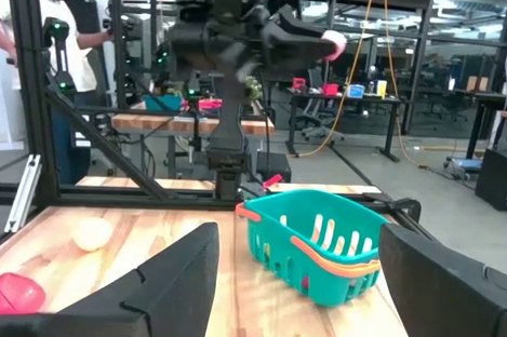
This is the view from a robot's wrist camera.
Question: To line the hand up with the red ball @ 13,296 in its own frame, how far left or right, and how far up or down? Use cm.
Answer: left: 30.1, down: 20.0

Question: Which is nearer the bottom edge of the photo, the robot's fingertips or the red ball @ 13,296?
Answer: the red ball @ 13,296

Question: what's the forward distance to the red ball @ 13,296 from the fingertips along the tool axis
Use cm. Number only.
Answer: 21.4

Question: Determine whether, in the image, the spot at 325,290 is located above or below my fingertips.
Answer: below

